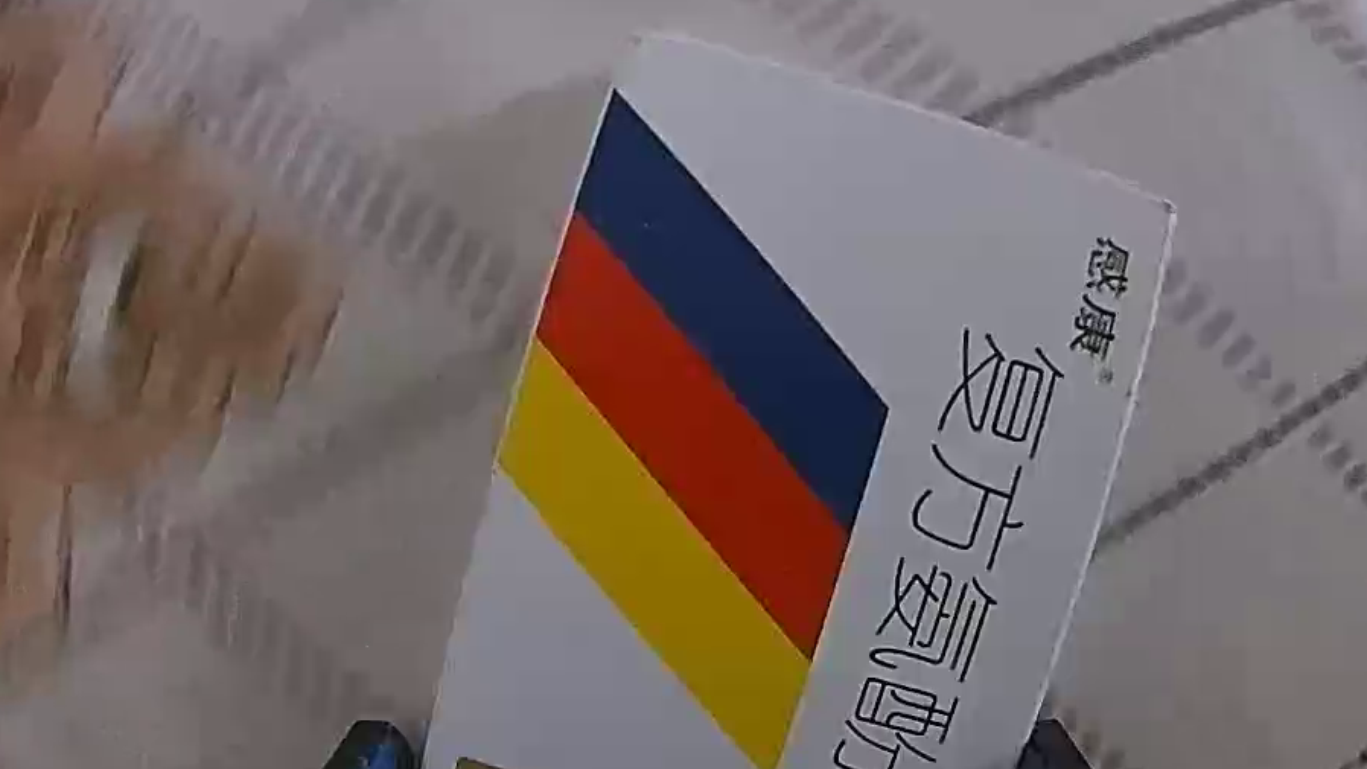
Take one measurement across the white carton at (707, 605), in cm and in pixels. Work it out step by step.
Actual size ≈ 6.0 cm
Endpoints: (477, 534), (1037, 707)
Apparent size = √((1037 - 477)² + (707 - 534)²) = 586 px
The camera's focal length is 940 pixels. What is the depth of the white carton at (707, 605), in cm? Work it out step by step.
Depth = focal length · actual size / apparent size = 940 · 6.0 / 586 = 9.6 cm
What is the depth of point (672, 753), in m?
0.093
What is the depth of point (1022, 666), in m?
0.092
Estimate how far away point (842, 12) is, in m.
0.104
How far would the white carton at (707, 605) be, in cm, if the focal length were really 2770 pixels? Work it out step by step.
Depth = focal length · actual size / apparent size = 2770 · 6.0 / 586 = 28.4 cm
